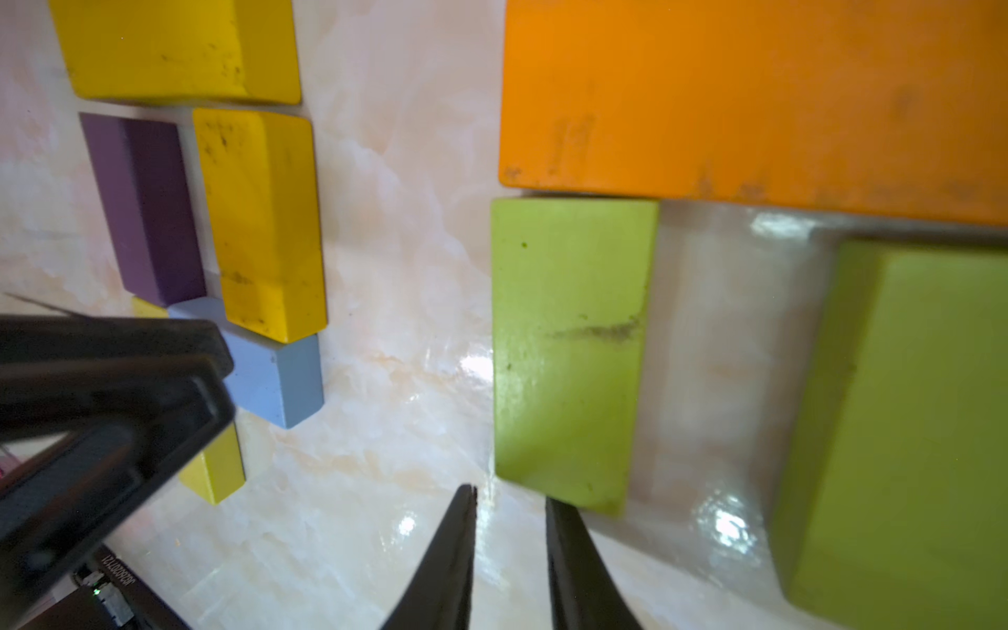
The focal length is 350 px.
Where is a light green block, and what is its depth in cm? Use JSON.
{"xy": [568, 348], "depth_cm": 6.8}
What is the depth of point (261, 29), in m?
0.09
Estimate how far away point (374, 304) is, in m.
0.11
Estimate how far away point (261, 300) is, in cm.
10.5
